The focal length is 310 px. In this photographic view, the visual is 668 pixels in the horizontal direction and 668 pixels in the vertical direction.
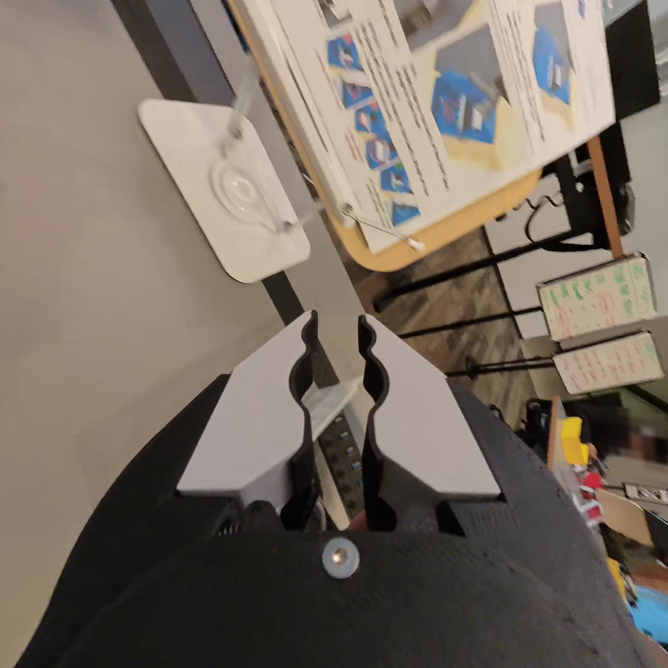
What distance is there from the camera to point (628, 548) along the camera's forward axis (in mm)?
2578

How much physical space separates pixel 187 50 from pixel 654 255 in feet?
15.16

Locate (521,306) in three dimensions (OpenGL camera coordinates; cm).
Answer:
(258.1, 36.7, -420.7)

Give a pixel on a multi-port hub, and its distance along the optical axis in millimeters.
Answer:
(341,456), 427 millimeters

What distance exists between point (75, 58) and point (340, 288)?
403 mm

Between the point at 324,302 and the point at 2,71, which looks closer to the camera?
the point at 2,71

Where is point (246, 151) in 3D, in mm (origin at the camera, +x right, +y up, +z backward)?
(-123, 258, -453)

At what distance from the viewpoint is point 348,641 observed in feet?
0.13

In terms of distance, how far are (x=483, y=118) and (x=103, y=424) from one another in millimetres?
465

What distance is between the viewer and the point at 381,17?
0.29 meters

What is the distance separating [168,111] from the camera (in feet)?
1.26

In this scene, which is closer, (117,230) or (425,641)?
(425,641)

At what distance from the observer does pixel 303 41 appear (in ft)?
0.93

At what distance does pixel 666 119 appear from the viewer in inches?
112.00

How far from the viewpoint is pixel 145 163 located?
0.35 m

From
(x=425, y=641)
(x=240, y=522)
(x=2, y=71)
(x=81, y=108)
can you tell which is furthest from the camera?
(x=81, y=108)

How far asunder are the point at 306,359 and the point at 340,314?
0.44 metres

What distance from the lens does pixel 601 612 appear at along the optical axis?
45 millimetres
